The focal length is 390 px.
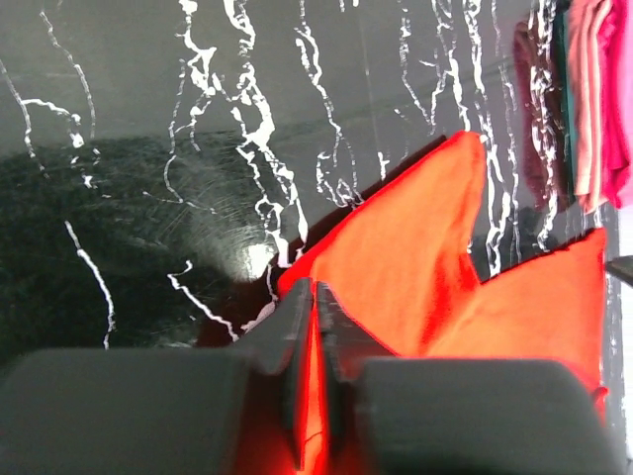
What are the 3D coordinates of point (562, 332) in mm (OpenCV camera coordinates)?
(266, 99, 415)

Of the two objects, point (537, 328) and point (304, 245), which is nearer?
point (304, 245)

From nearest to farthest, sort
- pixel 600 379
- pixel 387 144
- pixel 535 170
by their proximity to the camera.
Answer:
pixel 387 144, pixel 535 170, pixel 600 379

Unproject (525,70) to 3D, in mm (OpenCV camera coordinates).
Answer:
(187, -154, 344)

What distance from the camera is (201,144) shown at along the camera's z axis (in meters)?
0.155

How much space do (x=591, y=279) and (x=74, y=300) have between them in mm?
540

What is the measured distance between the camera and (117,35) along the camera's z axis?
0.134 m

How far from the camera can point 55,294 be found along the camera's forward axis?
4.93 inches

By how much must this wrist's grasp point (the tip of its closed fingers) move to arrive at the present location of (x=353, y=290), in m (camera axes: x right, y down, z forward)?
(0.020, 0.006, 0.051)

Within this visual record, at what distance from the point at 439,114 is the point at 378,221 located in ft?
0.339

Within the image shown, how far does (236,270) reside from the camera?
0.548ft

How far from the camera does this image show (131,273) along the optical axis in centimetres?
14.0

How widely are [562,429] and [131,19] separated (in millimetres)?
167

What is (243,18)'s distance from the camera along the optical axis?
166 mm

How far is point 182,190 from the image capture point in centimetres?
15.1

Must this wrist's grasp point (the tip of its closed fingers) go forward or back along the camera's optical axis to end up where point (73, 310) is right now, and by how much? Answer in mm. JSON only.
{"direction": "back", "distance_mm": 21}

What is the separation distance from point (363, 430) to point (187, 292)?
13.4cm

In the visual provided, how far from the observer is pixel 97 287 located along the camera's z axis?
0.133m

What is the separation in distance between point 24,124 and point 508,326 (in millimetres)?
349

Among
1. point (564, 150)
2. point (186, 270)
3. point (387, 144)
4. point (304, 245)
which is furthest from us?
point (564, 150)

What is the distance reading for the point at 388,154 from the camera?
0.749ft

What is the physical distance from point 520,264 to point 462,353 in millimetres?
118

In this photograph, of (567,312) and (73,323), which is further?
(567,312)

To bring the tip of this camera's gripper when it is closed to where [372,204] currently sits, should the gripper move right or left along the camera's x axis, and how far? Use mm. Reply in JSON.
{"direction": "right", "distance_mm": 31}

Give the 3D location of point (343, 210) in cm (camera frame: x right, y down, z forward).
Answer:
(1.4, -1.6, 20.6)

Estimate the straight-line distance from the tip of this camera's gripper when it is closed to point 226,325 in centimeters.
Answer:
4.3

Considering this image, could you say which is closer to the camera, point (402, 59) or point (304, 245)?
point (304, 245)
